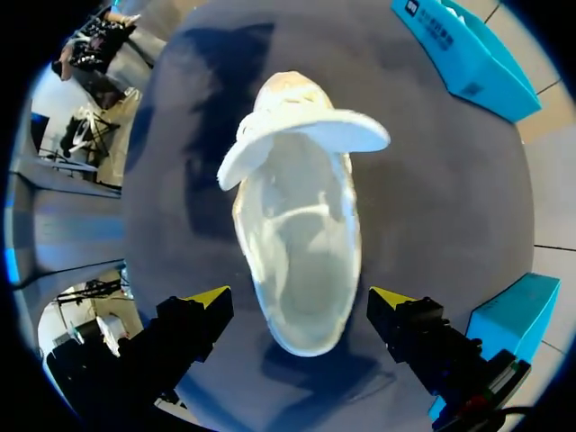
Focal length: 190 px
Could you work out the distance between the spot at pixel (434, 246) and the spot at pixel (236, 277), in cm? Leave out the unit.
27.4

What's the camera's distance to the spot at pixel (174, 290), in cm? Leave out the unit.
23.3

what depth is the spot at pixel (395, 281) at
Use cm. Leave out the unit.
22.0

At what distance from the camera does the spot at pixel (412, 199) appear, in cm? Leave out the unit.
21.8

